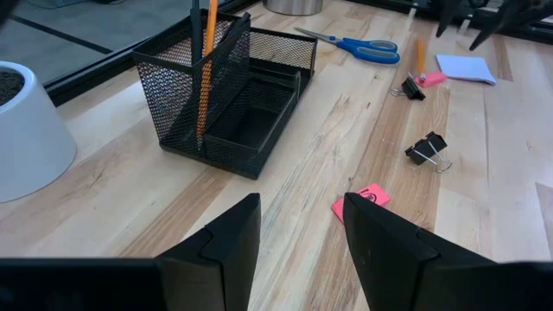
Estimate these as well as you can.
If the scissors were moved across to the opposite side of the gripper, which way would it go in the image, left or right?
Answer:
Left.
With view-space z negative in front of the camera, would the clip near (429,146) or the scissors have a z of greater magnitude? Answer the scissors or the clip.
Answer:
The scissors.
